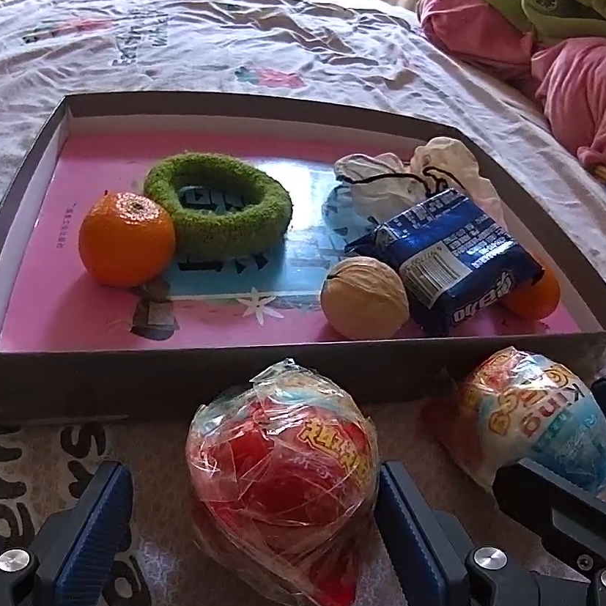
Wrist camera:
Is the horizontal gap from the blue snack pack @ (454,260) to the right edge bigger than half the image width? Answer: No
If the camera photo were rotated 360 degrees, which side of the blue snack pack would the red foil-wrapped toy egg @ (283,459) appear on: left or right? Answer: Left
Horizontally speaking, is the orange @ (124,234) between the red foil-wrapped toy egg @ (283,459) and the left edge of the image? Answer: Yes
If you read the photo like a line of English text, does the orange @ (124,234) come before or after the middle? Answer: Before
